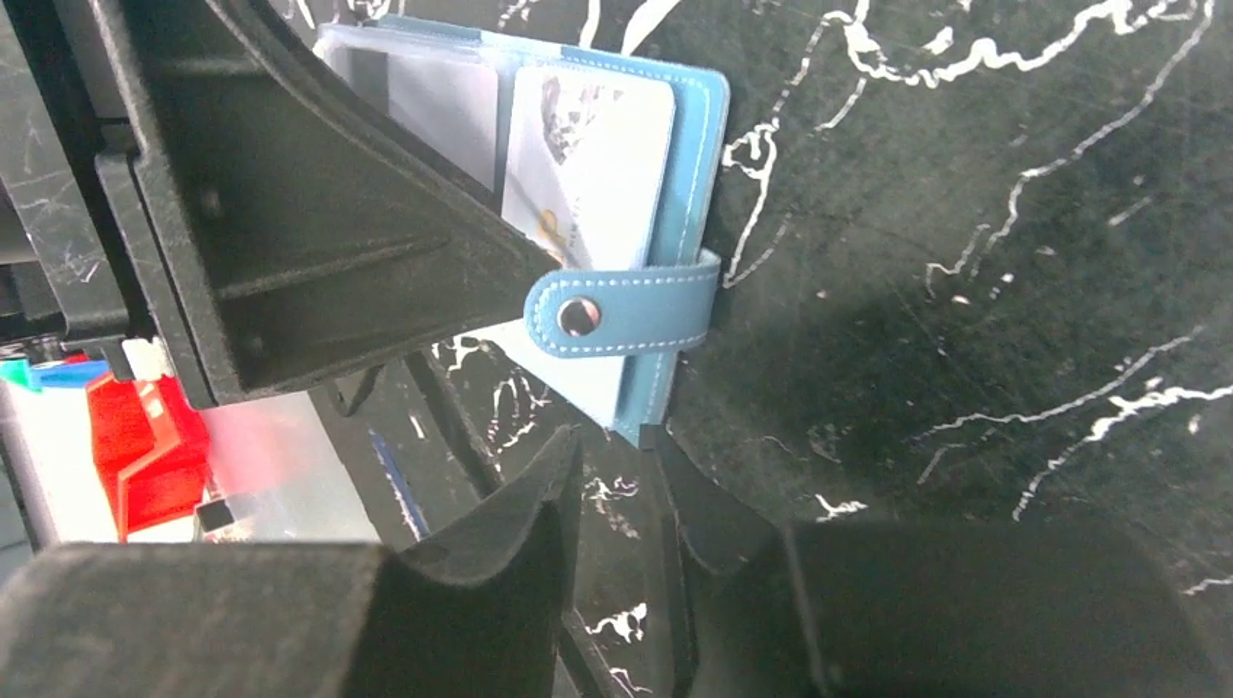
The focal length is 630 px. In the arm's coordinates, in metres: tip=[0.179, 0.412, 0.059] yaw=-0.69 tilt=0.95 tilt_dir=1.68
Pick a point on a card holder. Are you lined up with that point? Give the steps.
Card holder: pixel (627, 316)
Where the gripper would land if it went straight down: (685, 392)
Gap right in the picture ≈ 0.003 m
Gap up in the picture ≈ 0.026 m
Picture right, in the arm's axes = (cos(yaw), sin(yaw)) = (cos(-0.69), sin(-0.69)) = (0.771, -0.637)
Picture up, in the arm's axes = (-sin(yaw), cos(yaw)) = (0.637, 0.771)
Move = gap right × picture right + gap up × picture up = 0.003 × (0.771, -0.637) + 0.026 × (0.637, 0.771) = (0.019, 0.018) m
New position = tip + move = (0.179, 0.412) + (0.019, 0.018) = (0.198, 0.430) m
Length of the move = √(0.019² + 0.018²) = 0.026 m
Lined up (within 0.02 m)? 0.026 ≥ 0.02, so no
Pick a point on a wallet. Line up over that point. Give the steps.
Wallet: pixel (579, 127)
Where the gripper would land if it went straight down: (685, 392)
Gap right in the picture ≈ -0.023 m
Gap up in the picture ≈ 0.070 m
Picture right, in the arm's axes = (cos(yaw), sin(yaw)) = (cos(-0.69), sin(-0.69)) = (0.771, -0.637)
Picture up, in the arm's axes = (-sin(yaw), cos(yaw)) = (0.637, 0.771)
Move = gap right × picture right + gap up × picture up = -0.023 × (0.771, -0.637) + 0.070 × (0.637, 0.771) = (0.027, 0.069) m
New position = tip + move = (0.179, 0.412) + (0.027, 0.069) = (0.206, 0.481) m
Length of the move = √(0.027² + 0.069²) = 0.074 m
Lined up already (within 0.02 m)? 0.074 ≥ 0.02, so no
